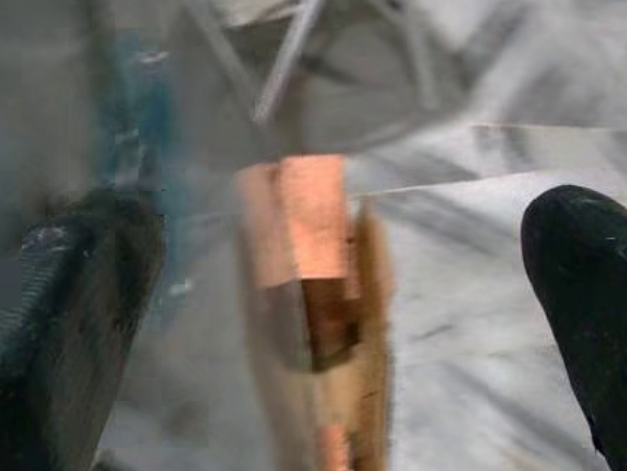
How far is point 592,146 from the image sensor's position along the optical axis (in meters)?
1.041

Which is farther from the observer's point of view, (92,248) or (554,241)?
(554,241)

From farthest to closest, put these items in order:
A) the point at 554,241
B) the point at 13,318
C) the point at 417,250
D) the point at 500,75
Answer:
the point at 500,75 → the point at 417,250 → the point at 554,241 → the point at 13,318

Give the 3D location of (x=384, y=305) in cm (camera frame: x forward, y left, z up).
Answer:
(84.9, -9.9, -9.7)

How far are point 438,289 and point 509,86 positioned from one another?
0.484m

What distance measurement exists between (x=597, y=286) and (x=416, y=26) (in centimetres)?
93.4

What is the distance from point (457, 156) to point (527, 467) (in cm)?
51.4

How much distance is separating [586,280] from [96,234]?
66 millimetres

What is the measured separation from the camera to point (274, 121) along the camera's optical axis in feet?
3.771

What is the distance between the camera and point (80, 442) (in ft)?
0.250

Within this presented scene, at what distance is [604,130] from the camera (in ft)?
3.487

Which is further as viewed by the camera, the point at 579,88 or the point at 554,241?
the point at 579,88

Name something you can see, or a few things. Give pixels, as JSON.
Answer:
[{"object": "teal strip", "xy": [137, 126]}]

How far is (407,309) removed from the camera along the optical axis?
90.0cm

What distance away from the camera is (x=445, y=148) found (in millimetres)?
1068

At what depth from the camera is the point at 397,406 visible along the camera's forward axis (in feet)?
2.711

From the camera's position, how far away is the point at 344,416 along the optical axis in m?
0.806

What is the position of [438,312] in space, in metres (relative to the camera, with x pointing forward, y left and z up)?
(0.893, -0.184, -0.112)
